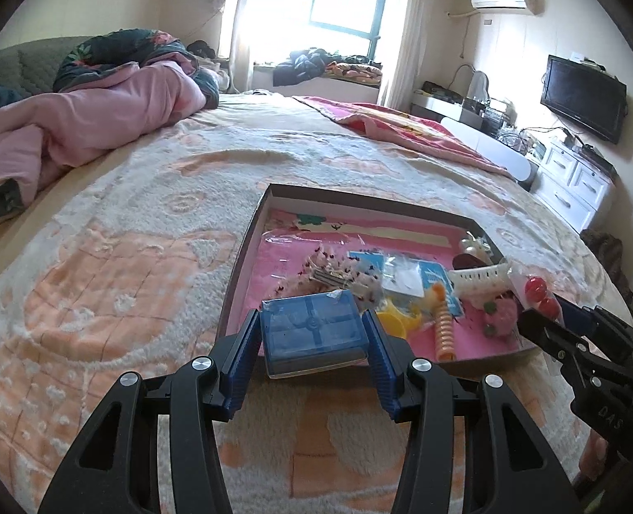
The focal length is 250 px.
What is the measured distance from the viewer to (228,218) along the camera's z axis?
0.305m

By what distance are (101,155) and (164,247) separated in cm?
46.4

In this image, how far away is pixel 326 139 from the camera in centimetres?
60.9

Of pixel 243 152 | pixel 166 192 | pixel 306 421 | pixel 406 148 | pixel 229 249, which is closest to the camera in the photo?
pixel 306 421

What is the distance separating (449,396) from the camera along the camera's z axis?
6.0 centimetres

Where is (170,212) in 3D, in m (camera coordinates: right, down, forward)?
(-0.197, -0.060, 0.299)

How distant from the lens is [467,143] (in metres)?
1.734

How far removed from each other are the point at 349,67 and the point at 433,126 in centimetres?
154.8

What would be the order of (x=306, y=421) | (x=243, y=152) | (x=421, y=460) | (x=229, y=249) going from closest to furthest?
(x=421, y=460) → (x=306, y=421) → (x=229, y=249) → (x=243, y=152)

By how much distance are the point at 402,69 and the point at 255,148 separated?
2.667 meters

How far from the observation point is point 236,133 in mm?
581

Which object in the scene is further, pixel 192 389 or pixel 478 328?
pixel 478 328

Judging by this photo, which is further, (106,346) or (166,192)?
(166,192)

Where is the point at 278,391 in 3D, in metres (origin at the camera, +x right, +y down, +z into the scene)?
(-0.025, 0.089, 0.151)

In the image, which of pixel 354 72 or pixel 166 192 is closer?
pixel 166 192

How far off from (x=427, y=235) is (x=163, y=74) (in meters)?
0.799

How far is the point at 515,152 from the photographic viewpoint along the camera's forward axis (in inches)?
51.18

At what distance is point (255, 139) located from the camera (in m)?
0.553

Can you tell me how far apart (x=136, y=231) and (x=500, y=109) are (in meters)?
2.653

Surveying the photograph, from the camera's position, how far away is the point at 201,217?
299 mm

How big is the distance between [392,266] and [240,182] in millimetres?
271

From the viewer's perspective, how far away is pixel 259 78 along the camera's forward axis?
6.956 ft

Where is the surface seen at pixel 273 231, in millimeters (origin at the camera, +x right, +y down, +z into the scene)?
(-49, -29, 285)
